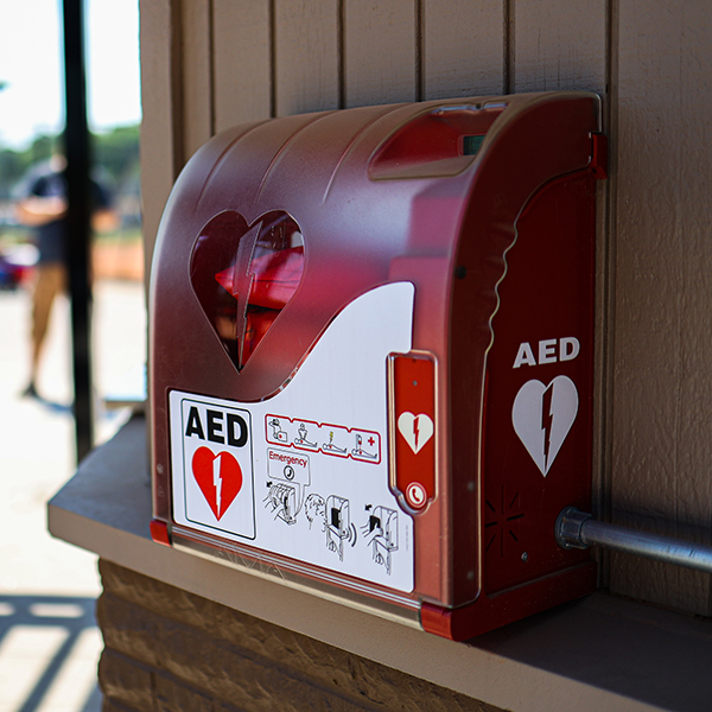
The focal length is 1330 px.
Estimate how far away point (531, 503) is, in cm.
103.7
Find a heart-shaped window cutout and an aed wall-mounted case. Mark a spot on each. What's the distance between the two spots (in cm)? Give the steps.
Heart-shaped window cutout: pixel (246, 275), depth ~ 111.2 cm
Aed wall-mounted case: pixel (382, 354), depth ~ 99.8 cm
Offset in the image plane ~ 12.9 cm
Depth offset = 111.2 - 99.8 = 11.4 cm
Distance = sqrt(offset in the image plane**2 + depth offset**2) = sqrt(12.9**2 + 11.4**2) = 17.2 cm
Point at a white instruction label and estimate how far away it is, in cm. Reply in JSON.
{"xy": [306, 453], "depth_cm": 105.5}
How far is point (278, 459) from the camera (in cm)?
107.6
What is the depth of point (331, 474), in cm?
104.0
